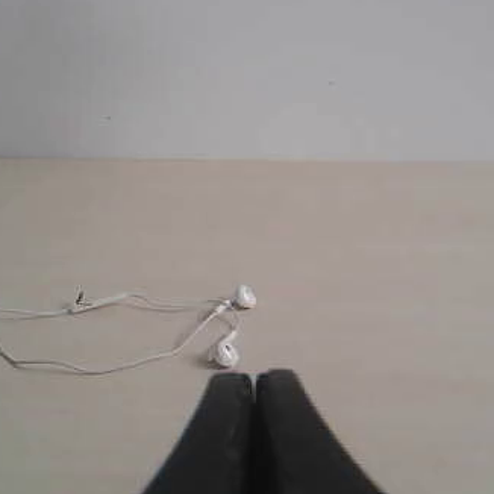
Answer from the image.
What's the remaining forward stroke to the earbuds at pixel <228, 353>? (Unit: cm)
Around 29.8 cm to go.
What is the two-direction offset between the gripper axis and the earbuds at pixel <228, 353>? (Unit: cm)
Go 0.7 cm left and 16.3 cm down.
